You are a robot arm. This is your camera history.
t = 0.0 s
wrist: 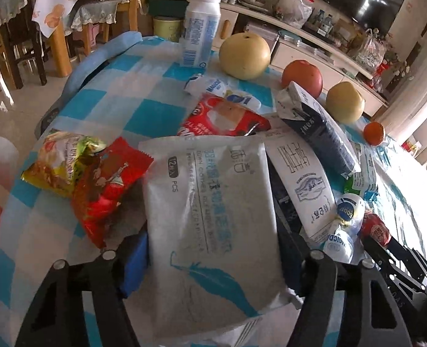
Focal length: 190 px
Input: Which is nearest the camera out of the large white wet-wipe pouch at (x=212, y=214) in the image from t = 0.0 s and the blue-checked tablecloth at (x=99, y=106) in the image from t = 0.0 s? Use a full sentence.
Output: Comparing how far the large white wet-wipe pouch at (x=212, y=214) in the image from t = 0.0 s and the blue-checked tablecloth at (x=99, y=106) in the image from t = 0.0 s are from the camera, the nearer is the large white wet-wipe pouch.
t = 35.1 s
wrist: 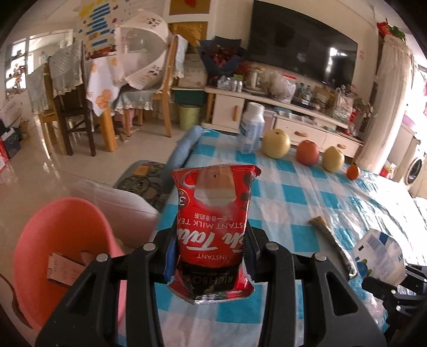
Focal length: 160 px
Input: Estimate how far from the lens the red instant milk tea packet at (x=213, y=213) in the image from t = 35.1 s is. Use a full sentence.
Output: Seen from the camera, the red instant milk tea packet at (x=213, y=213) in the image from t = 35.1 s lies at a depth of 0.09 metres.
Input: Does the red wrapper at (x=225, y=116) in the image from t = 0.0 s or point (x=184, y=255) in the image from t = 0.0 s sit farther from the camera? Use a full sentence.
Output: Of the red wrapper at (x=225, y=116) in the image from t = 0.0 s and point (x=184, y=255) in the image from t = 0.0 s, the more remote from the camera is the red wrapper at (x=225, y=116) in the image from t = 0.0 s.
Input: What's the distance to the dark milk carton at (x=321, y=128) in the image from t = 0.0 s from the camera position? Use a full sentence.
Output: The image puts the dark milk carton at (x=321, y=128) in the image from t = 0.0 s at a depth of 0.16 metres.
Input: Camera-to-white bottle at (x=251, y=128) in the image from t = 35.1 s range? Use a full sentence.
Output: Judging by eye, the white bottle at (x=251, y=128) in the image from t = 35.1 s is 0.38 metres from the camera.
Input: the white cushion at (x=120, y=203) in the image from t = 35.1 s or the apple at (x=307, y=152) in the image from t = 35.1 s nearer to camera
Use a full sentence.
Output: The nearer to the camera, of the white cushion at (x=120, y=203) in the image from t = 35.1 s and the apple at (x=307, y=152) in the image from t = 35.1 s, is the white cushion.
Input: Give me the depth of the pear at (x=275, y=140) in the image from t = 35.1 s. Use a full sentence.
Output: The image puts the pear at (x=275, y=140) in the image from t = 35.1 s at a depth of 0.40 metres.
